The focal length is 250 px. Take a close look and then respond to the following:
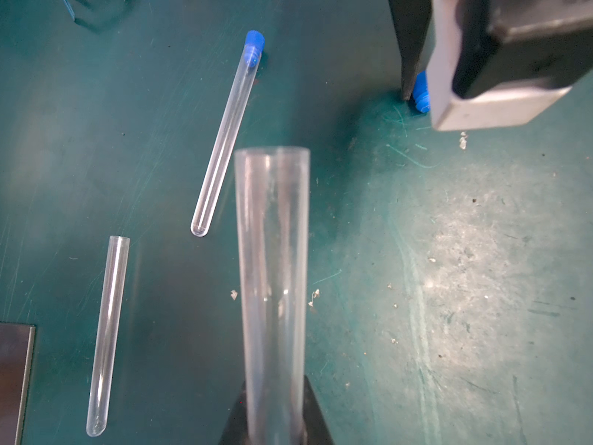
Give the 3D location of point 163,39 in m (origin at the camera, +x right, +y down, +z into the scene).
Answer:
(-0.126, -0.160, 0.235)

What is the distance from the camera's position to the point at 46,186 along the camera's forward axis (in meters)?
0.22

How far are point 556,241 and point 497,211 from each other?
0.109 ft

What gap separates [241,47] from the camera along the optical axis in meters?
0.22

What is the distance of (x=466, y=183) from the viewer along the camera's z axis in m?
0.18

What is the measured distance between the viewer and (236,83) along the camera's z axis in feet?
0.70

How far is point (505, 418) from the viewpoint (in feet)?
0.49

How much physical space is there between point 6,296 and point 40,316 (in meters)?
0.05

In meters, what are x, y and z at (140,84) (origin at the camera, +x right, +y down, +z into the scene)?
(-0.147, -0.120, 0.230)

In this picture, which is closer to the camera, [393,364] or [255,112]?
[393,364]

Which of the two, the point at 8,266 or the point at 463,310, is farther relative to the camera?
the point at 8,266

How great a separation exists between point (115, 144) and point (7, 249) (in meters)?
0.15

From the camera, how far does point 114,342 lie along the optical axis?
0.606 ft

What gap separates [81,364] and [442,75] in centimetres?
29.4

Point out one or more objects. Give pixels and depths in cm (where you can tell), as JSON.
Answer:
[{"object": "held tube", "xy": [272, 250]}, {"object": "bare tube", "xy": [109, 335], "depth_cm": 18.6}, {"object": "blue plug", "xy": [253, 43], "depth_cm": 20.5}, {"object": "capped tube", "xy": [225, 134], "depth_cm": 20.7}]

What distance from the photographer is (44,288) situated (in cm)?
20.3

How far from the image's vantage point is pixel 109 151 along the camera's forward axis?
22.0 centimetres

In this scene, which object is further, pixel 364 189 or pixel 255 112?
pixel 255 112
